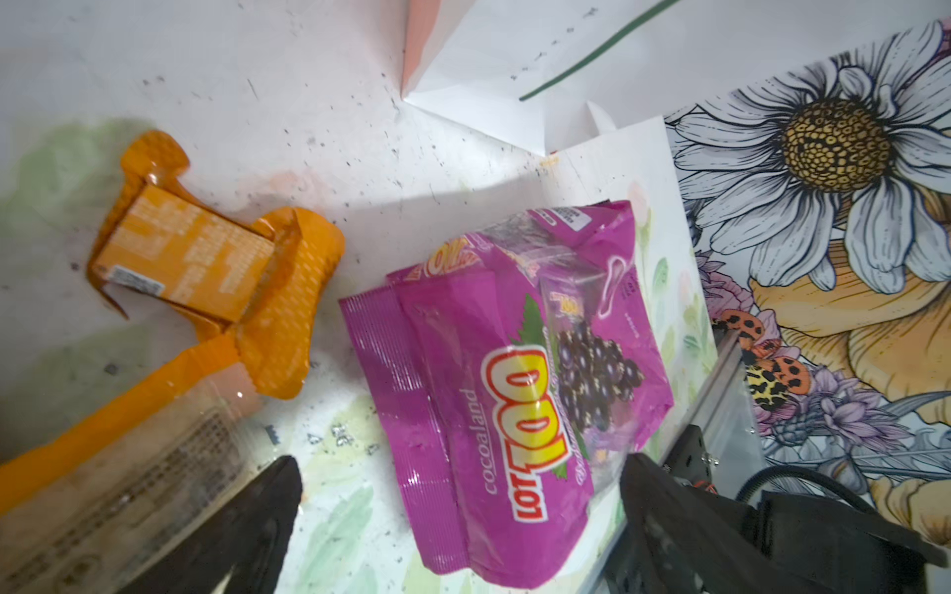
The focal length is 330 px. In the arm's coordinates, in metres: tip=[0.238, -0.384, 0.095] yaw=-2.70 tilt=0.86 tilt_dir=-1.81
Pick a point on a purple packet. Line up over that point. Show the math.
Purple packet: at (510, 357)
Going straight down, the gripper lands at: (358, 425)
Error right in the image ≈ 0.024 m
Error up in the image ≈ 0.031 m
Image right, in the arm's axes = (cos(yaw), sin(yaw)) = (cos(-2.70), sin(-2.70)) = (-0.904, -0.427)
Image up, in the arm's axes = (-sin(yaw), cos(yaw)) = (0.427, -0.904)
Move = error right * image right + error up * image up = 0.024 * (-0.904, -0.427) + 0.031 * (0.427, -0.904) = (-0.008, -0.038) m
Goal = tip + move = (0.238, -0.384) + (-0.008, -0.038) = (0.230, -0.422) m
Length of the move = sqrt((-0.008)^2 + (-0.038)^2) = 0.039 m
Lined up before the move (within 0.02 m)? 0.039 >= 0.02, so no
